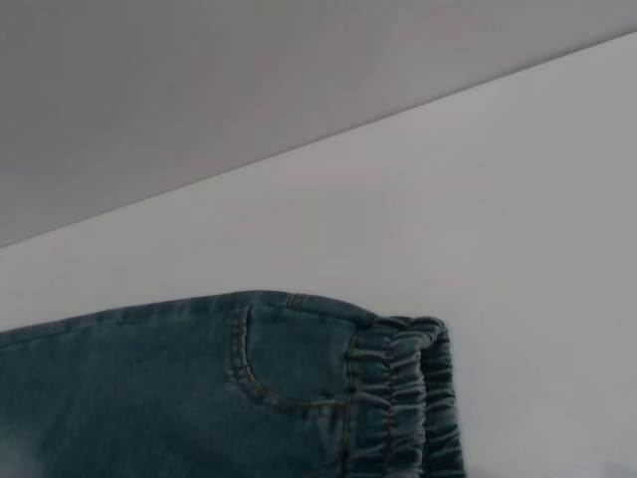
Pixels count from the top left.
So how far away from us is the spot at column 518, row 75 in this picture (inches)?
Around 18.0 inches.

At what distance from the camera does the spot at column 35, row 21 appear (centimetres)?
Approximately 36.2 centimetres.

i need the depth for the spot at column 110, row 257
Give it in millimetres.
493 millimetres, roughly.

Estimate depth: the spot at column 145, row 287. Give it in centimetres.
Looks like 45.8 centimetres.

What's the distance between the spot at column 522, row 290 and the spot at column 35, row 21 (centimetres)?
About 32.7 centimetres.

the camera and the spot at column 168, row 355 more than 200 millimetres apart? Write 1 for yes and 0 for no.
1

